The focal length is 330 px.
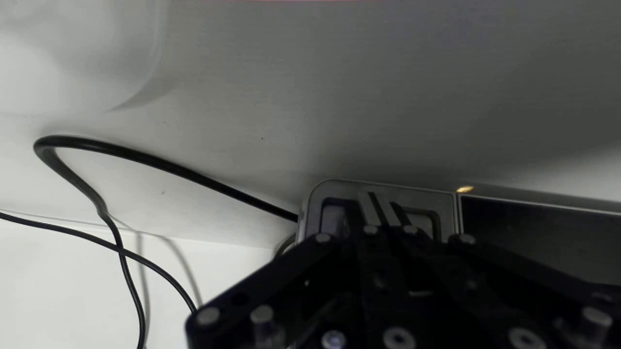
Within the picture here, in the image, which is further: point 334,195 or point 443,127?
point 334,195

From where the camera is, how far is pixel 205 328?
3.24 inches

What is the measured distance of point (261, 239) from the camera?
0.411 m

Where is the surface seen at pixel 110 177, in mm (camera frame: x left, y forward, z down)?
(151, 257, 3)

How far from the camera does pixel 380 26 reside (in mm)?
100

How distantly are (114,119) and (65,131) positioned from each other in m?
0.043

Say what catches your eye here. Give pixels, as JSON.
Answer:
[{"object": "door", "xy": [538, 232]}]

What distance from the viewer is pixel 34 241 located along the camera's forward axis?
0.443m

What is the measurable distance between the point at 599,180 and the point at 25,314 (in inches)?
23.26

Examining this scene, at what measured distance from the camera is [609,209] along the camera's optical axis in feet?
0.688

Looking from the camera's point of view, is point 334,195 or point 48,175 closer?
point 334,195

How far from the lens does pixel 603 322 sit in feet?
0.273

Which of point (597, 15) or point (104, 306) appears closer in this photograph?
point (597, 15)

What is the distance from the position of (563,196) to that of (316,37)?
0.188 metres

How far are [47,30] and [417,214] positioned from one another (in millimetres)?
171

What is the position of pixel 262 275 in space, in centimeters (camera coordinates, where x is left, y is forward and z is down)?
(1.3, 10.2, 3.1)

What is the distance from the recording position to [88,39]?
111mm

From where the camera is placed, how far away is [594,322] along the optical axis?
8.4 cm
